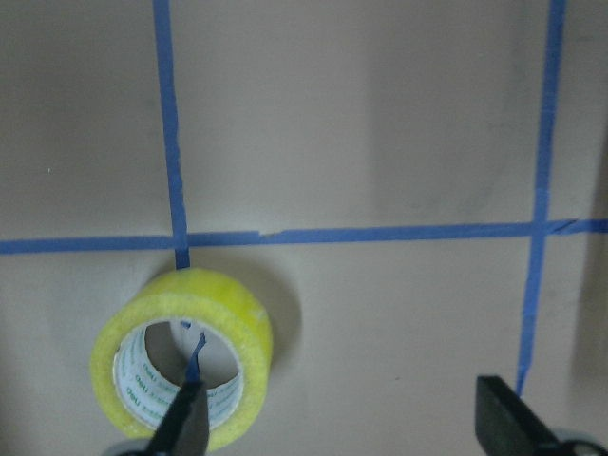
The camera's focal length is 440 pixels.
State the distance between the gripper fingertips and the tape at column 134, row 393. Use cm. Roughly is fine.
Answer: The gap from the gripper tips to the tape at column 134, row 393 is around 19 cm.
